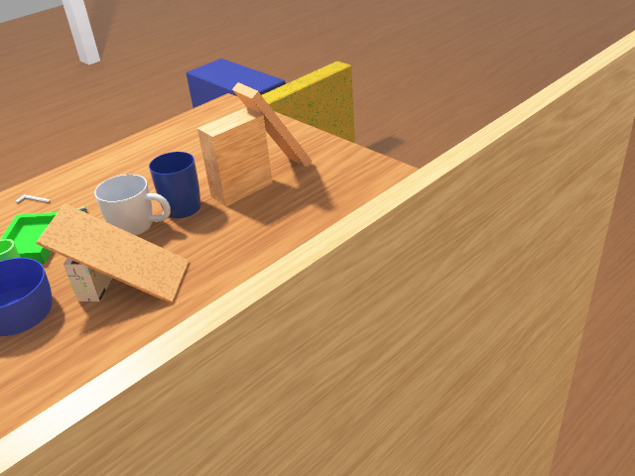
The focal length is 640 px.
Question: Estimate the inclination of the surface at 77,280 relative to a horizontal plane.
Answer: 90 degrees

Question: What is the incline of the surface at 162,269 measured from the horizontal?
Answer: 33 degrees

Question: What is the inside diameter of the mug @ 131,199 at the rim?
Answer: 73 mm

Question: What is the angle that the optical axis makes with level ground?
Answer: 36 degrees

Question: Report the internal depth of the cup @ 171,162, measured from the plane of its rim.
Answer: 77 mm

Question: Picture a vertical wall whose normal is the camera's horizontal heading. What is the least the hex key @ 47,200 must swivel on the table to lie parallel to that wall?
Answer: 22 degrees

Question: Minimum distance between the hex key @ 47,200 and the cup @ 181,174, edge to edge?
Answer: 198 mm

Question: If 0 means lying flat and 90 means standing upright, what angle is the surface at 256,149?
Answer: 90 degrees

